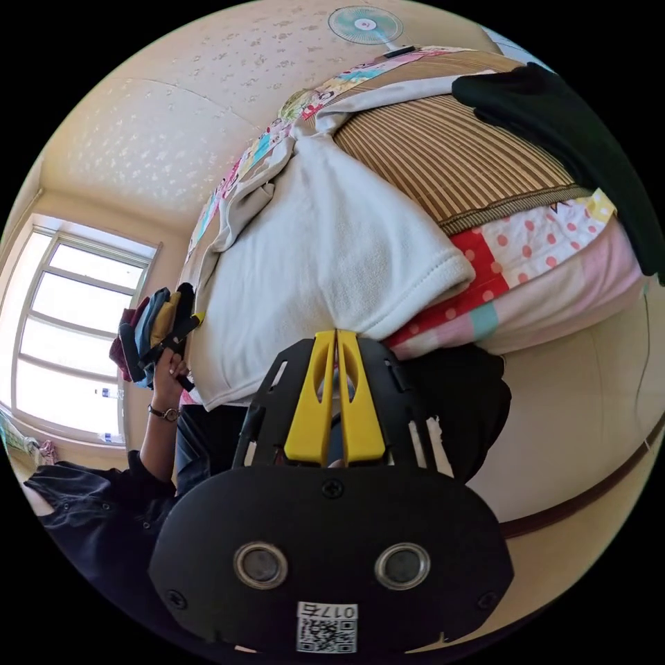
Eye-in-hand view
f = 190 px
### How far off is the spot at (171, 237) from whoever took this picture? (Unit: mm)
1621 millimeters

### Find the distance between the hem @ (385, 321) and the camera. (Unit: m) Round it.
0.17 meters

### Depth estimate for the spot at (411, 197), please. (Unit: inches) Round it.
7 inches

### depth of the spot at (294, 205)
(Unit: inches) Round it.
12 inches

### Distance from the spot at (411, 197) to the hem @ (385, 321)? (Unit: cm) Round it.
15 centimeters

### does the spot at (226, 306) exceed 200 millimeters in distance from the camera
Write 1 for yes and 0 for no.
1

